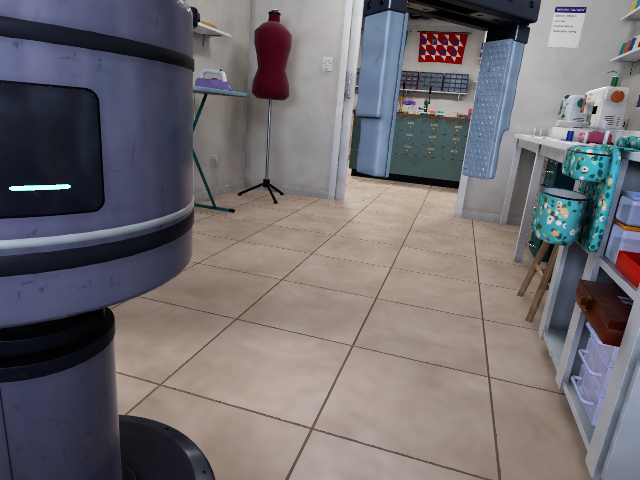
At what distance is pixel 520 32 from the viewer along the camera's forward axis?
0.996 ft

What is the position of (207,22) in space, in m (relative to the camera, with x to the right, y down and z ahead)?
(-0.866, -1.675, 3.376)

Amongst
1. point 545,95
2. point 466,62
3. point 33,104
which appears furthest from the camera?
point 466,62

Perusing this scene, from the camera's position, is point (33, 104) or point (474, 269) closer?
point (33, 104)

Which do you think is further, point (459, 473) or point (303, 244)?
point (303, 244)

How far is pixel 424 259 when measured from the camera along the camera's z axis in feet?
8.570

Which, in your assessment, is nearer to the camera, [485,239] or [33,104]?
[33,104]

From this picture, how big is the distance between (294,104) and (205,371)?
3.185 metres

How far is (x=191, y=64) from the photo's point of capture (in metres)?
0.426

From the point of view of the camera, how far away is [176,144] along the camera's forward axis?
409 millimetres

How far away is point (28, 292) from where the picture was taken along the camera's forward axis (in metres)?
0.325

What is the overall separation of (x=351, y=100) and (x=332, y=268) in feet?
7.047

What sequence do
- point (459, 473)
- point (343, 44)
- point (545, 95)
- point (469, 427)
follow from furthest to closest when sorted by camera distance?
point (343, 44)
point (545, 95)
point (469, 427)
point (459, 473)

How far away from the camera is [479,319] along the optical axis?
6.124ft

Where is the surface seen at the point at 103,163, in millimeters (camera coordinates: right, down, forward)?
(-167, -59, 337)

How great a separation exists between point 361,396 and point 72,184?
1129mm

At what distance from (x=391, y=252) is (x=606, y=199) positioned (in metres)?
1.621

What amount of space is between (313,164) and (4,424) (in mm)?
3830

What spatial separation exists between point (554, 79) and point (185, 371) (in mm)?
3453

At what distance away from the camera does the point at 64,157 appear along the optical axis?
0.314m

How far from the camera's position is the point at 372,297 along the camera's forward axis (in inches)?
78.75

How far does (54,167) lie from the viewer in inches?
12.27

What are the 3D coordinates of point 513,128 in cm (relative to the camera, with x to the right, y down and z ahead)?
(157.4, -90.7, 356.6)
